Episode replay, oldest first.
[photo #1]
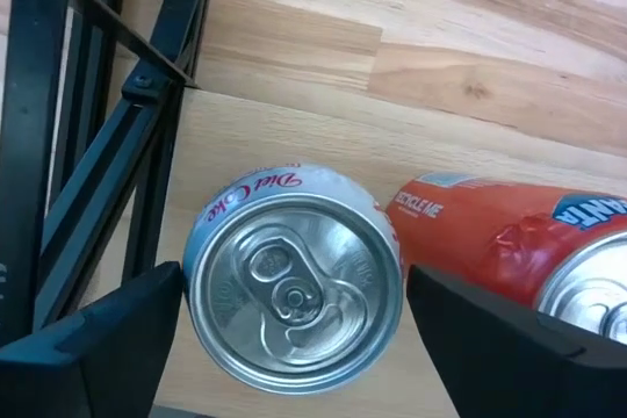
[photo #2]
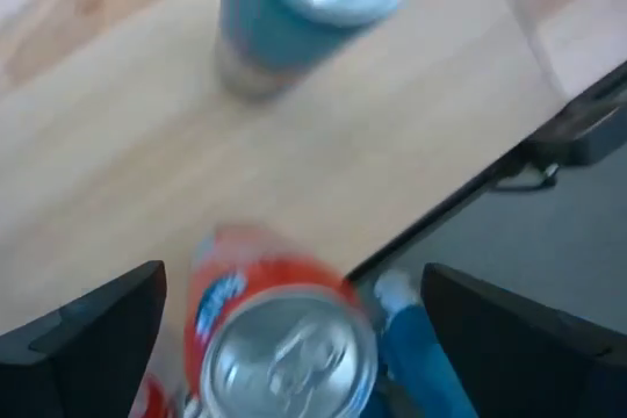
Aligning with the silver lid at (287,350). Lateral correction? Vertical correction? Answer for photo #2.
0.1 inches to the left, then 0.8 inches down.
